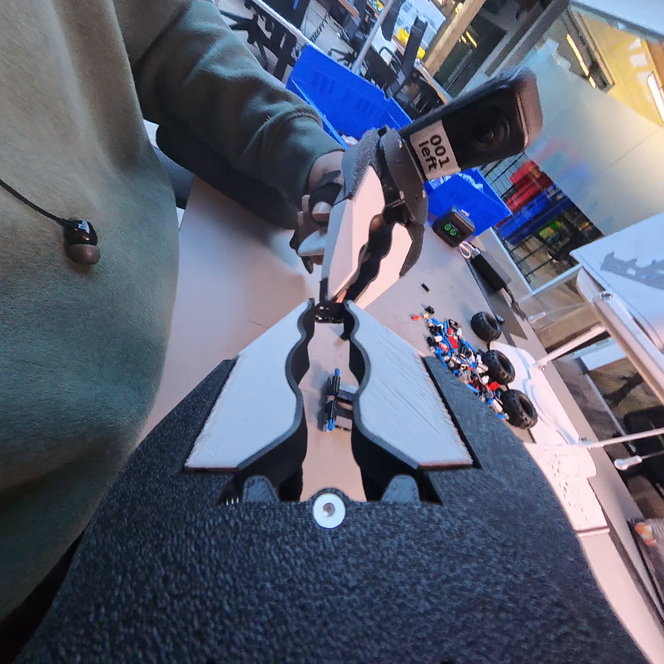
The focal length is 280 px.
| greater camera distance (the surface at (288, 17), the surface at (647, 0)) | The surface at (647, 0) |
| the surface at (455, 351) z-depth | 40.7 cm |
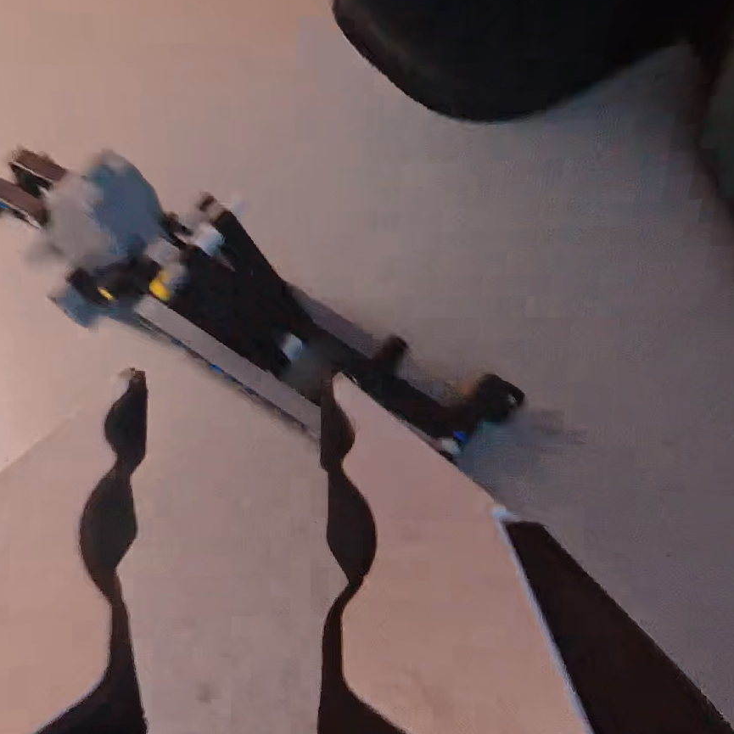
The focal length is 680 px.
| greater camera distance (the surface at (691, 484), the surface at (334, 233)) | The surface at (334, 233) |
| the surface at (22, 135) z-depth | 29.4 cm |
